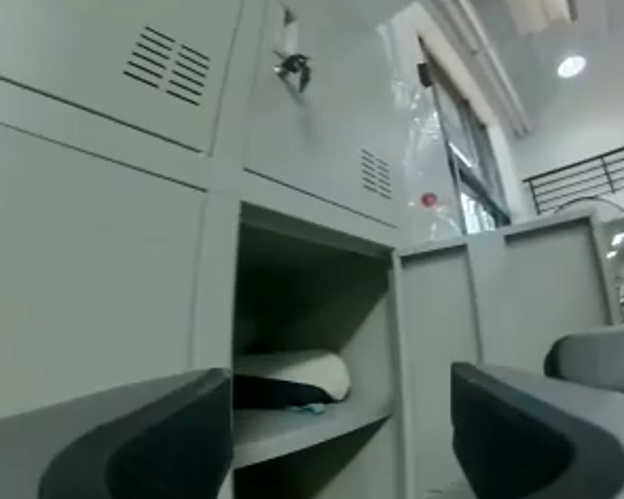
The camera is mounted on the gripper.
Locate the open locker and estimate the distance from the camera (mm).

(309,326), 578 millimeters

